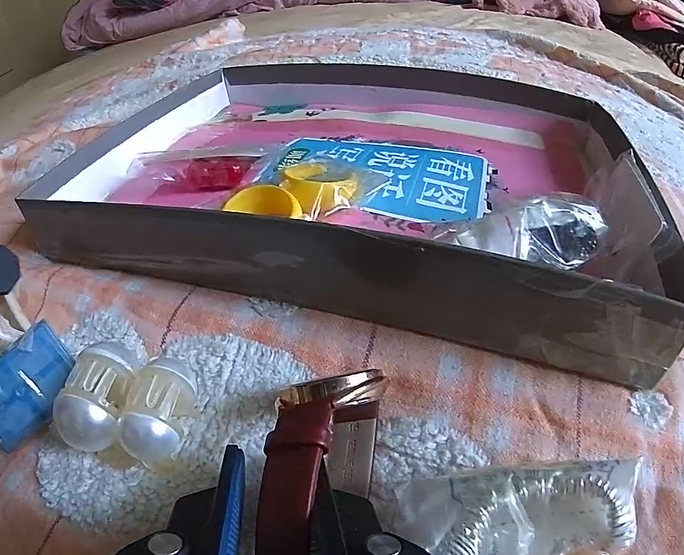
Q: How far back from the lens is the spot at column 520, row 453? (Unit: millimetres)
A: 121 millimetres
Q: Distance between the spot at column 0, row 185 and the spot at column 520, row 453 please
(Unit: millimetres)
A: 470 millimetres
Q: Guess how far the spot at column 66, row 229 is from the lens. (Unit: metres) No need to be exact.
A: 0.18 metres
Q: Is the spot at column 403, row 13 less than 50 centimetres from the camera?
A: no
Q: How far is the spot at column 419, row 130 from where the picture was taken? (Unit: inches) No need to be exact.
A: 11 inches
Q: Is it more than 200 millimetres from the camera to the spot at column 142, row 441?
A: no
